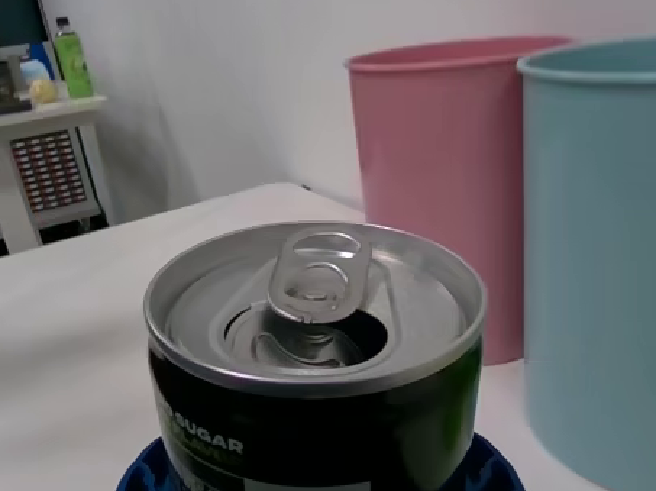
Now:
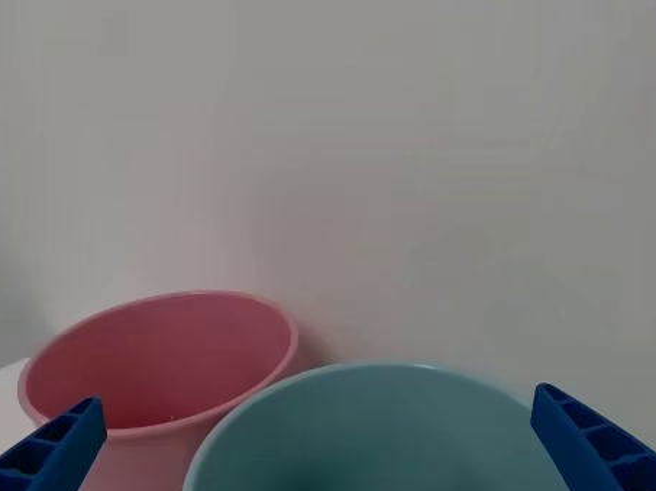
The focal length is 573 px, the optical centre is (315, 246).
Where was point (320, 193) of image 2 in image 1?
out of view
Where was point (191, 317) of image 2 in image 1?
[463, 60]
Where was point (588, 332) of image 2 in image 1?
out of view
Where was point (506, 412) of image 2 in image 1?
out of view
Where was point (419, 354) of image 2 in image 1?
out of view
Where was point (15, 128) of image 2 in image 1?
out of view
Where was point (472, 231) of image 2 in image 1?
out of view
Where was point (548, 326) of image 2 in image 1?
out of view
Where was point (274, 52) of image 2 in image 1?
out of view
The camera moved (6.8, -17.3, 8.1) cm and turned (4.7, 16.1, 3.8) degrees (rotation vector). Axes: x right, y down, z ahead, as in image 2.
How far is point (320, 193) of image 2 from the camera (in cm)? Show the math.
In image 1: out of view, so can't triangulate
Depth ≈ 34.7 cm
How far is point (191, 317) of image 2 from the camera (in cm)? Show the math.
In image 1: (463, 60)
Lens distortion: small
Without the rotation = (463, 60) rotated by (-4.7, -16.1, -3.8) degrees = (287, 112)
Disparity in y = 112 - 317 = -205 px
Pixels from centre = 112 - 246 = -134 px
Depth = (focal length · move down - pixels from centre · move ahead) / disparity = (573 · (-17.3) - (-134) · 8.1) / (-205) = (-9912.9 - (-1085.4)) / (-205) = -8827.5 / (-205) = 43.1 cm
